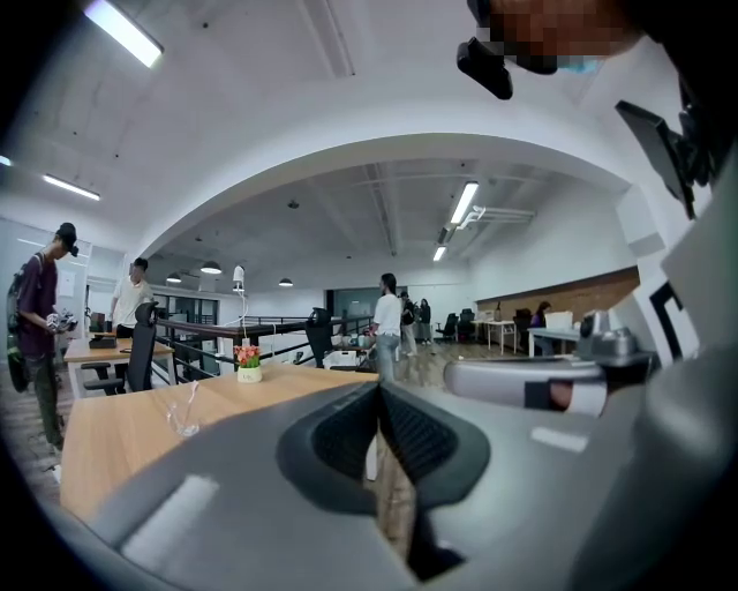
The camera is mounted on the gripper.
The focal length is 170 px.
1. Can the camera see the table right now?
yes
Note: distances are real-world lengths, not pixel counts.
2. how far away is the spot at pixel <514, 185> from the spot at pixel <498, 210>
0.63 meters
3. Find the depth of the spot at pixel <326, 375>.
0.90 meters
